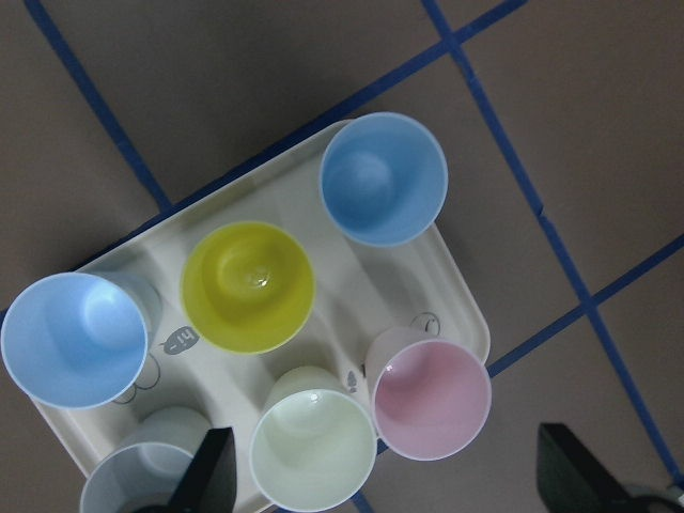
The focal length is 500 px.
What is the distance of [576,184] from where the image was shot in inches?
15.63

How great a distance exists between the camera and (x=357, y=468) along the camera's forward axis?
309 millimetres

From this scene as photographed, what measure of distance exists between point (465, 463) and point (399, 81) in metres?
0.306

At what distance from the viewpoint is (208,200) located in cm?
34.8

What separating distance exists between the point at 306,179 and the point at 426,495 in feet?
0.886

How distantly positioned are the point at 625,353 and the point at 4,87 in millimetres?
511

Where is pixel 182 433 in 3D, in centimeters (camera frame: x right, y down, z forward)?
(-10.8, 11.6, 33.0)

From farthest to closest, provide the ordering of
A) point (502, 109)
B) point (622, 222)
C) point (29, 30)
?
point (622, 222) → point (502, 109) → point (29, 30)

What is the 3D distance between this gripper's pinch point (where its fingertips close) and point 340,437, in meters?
0.198

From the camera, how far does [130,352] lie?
0.323 meters

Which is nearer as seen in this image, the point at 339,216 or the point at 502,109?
the point at 339,216

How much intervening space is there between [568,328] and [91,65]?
0.408 meters

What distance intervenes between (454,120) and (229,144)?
169 millimetres

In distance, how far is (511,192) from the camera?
0.389 meters

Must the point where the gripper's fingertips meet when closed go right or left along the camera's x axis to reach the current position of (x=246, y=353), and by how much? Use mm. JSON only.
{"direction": "left", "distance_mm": 68}

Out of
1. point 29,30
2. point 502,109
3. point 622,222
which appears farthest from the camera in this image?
point 622,222

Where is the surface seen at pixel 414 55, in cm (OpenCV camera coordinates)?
(5.1, -15.1, 36.7)

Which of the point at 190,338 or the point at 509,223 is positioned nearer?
the point at 190,338

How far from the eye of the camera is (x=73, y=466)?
355 mm

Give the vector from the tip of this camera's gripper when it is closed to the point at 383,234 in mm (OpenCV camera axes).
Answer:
(11, -72, 147)

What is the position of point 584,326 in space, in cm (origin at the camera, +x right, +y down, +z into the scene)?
(19.8, 5.6, 41.0)

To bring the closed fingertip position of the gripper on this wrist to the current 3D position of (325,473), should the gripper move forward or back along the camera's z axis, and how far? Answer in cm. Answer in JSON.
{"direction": "forward", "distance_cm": 16.7}

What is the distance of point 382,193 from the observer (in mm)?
349

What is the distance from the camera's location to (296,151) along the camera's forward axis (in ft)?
1.155

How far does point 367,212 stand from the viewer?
0.347m

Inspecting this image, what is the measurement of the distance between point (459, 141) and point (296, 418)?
24.2 cm
